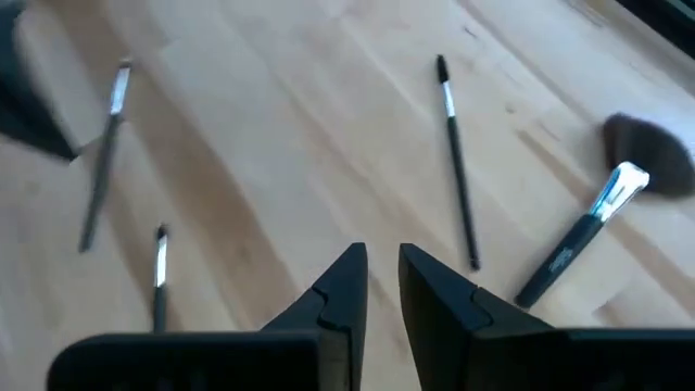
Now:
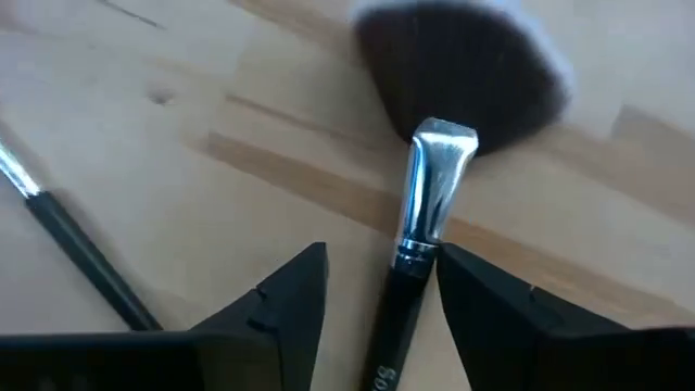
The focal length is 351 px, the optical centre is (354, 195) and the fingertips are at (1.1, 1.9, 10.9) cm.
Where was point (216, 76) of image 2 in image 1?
[535, 113]
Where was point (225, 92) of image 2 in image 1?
[536, 120]
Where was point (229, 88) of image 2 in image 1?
[538, 120]
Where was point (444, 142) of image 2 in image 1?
[631, 171]
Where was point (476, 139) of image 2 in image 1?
[647, 178]
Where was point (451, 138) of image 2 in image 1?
[635, 170]
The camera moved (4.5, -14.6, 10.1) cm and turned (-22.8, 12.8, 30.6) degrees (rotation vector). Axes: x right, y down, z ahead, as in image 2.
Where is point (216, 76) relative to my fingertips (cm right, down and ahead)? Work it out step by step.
Same point in image 1: (535, 113)
Lens distortion: small
With the camera's turn undone = (535, 113) rotated by (22.8, -12.8, -30.6) degrees = (362, -120)
Shift in y = -120 - 76 = -196 px
Pixels from centre = -120 - 195 = -315 px
Depth = (focal length · move down - pixels from centre · move ahead) / shift = (351 · (-14.6) - (-315) · 10.1) / (-196) = (-5124.6 - (-3181.5)) / (-196) = -1943.1 / (-196) = 9.9 cm
Right of the camera = (x - centre x) · depth / focal length = (216 - 354) · 9.9 / 351 = -3.9 cm
Down from the camera = (y - centre y) · depth / focal length = (76 - 195) · 9.9 / 351 = -3.4 cm
From the fingertips = (right, down, depth) - fingertips = (-3.9, -3.4, 9.9) - (1.1, 1.9, 10.9) = (-5.0, -5.3, -1.0) cm
Is that point where the fingertips would close? no
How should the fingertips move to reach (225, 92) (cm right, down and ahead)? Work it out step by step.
Same point in image 1: (536, 120)
Lens distortion: small
With the camera's turn undone = (536, 120) rotated by (22.8, -12.8, -30.6) degrees = (367, -111)
Shift in y = -111 - 92 = -203 px
Pixels from centre = -111 - 195 = -306 px
Depth = (focal length · move down - pixels from centre · move ahead) / shift = (351 · (-14.6) - (-306) · 10.1) / (-203) = (-5124.6 - (-3090.6)) / (-203) = -2034 / (-203) = 10.0 cm
Right of the camera = (x - centre x) · depth / focal length = (225 - 354) · 10.0 / 351 = -3.7 cm
Down from the camera = (y - centre y) · depth / focal length = (92 - 195) · 10.0 / 351 = -2.9 cm
From the fingertips = (right, down, depth) - fingertips = (-3.7, -2.9, 10.0) - (1.1, 1.9, 10.9) = (-4.8, -4.8, -0.9) cm
Is that point where the fingertips would close? no
